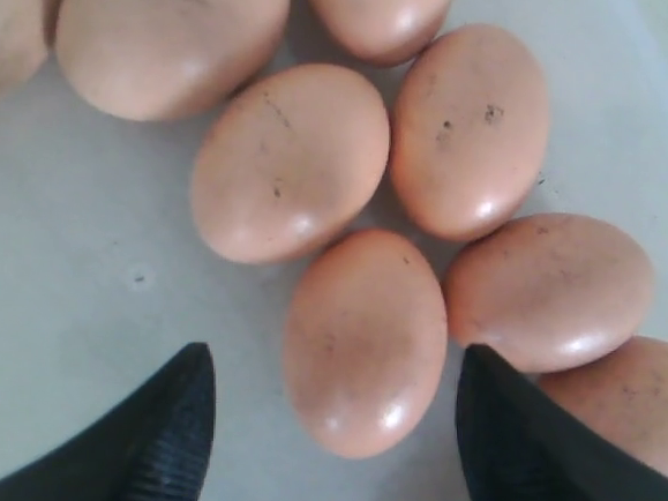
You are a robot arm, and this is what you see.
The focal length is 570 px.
**Question:** Tell me the distance between the camera and pixel (283, 424).
(A) 0.636 meters (B) 1.206 meters (C) 0.336 meters (D) 0.177 meters
**Answer:** (D) 0.177 meters

**Question:** Relative to the camera, is pixel (322, 413) farther off than pixel (42, 249)?
(A) Yes (B) No
**Answer:** (B) No

**Question:** Along the viewing direction, how far away is pixel (603, 66)?
(A) 0.183 meters (B) 0.332 meters
**Answer:** (A) 0.183 meters

**Question:** How far is pixel (591, 457) from me, looking through this camera?
(A) 0.025 meters (B) 0.078 meters (C) 0.044 meters (D) 0.139 meters
**Answer:** (B) 0.078 meters

**Question:** From this vantage point, how far off is pixel (323, 230)?
(A) 0.284 meters (B) 0.134 meters
**Answer:** (B) 0.134 meters

**Question:** What distance is pixel (315, 232) from the camera at?
(A) 0.074 meters (B) 0.133 meters
**Answer:** (B) 0.133 meters

**Question:** Pixel (42, 249) to pixel (591, 457), how far?
(A) 0.103 meters (B) 0.072 meters (C) 0.147 meters
**Answer:** (C) 0.147 meters

